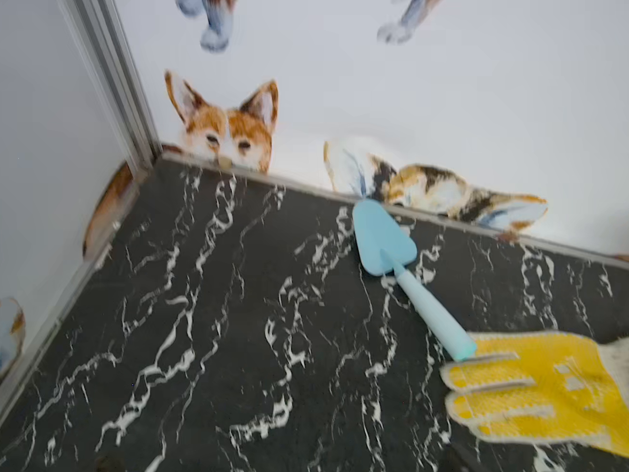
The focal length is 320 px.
The yellow glove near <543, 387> sits on which side of the fingers, left or right? -> Right.
What is the forward (approach-axis) distance from the jaw tips to the light-blue trowel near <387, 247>? -> About 28.6 centimetres.
Should the TCP slide left or right to align with the light-blue trowel? -> Right.
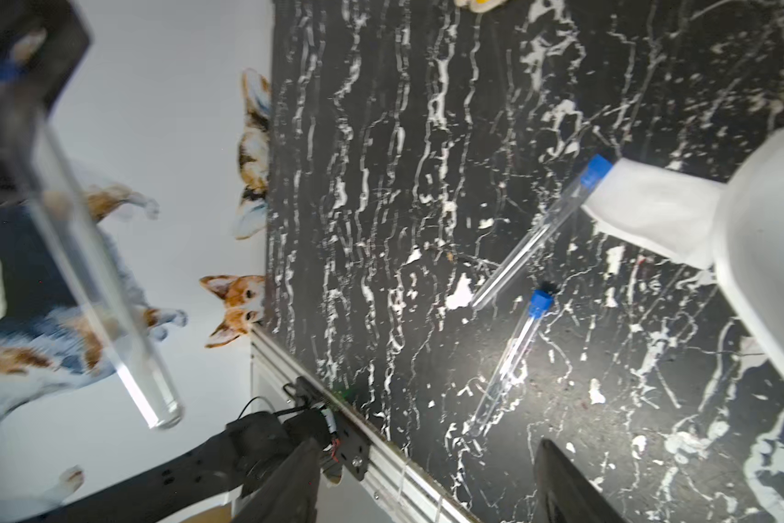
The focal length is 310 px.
The test tube near <583, 184> sits on which side of the fingers, left or right? -> Right.
What is the forward (approach-axis) distance from the jaw tips to the white cloth near <650, 205>? -> About 14.6 centimetres.
Should the TCP slide left or right to align with the white cloth near <650, 205>? -> Right.
